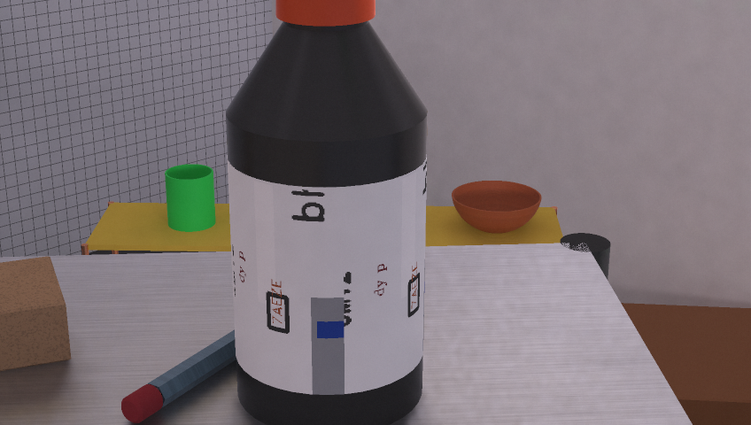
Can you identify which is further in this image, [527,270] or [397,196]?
[527,270]

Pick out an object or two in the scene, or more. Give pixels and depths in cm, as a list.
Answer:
- bottle (328, 223): 36.6 cm

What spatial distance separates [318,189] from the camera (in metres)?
0.362

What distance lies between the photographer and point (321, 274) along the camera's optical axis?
0.372m

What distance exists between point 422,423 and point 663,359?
2632 mm

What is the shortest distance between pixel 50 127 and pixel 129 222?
193.8cm

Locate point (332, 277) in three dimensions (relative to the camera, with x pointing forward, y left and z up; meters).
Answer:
(0.372, 0.013, -0.020)

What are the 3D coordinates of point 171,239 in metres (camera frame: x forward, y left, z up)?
(2.111, 0.348, -0.046)

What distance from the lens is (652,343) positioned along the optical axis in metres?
3.006

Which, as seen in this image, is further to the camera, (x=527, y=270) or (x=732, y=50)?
(x=732, y=50)

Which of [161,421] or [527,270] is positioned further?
[527,270]

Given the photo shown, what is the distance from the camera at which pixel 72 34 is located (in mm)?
3961

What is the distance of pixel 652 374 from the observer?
43.1 centimetres

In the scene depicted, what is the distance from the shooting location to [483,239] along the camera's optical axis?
2.115 m

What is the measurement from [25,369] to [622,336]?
0.215m

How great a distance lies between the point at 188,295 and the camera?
1.606 ft

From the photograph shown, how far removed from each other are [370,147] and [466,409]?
10.1 centimetres

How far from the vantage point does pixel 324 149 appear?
1.172 feet
